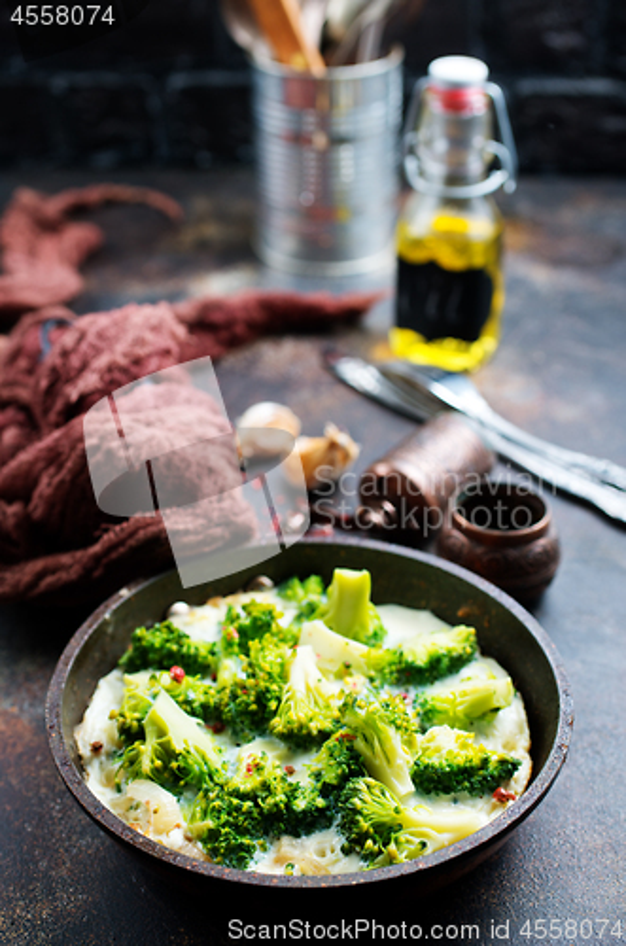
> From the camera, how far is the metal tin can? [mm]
about 870 mm
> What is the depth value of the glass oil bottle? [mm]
about 777 mm
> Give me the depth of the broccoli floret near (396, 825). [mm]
about 500 mm
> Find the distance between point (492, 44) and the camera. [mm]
about 1031 mm
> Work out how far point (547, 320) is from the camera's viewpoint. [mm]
about 878 mm
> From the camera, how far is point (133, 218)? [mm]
about 1021 mm
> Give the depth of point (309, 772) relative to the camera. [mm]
about 521 mm
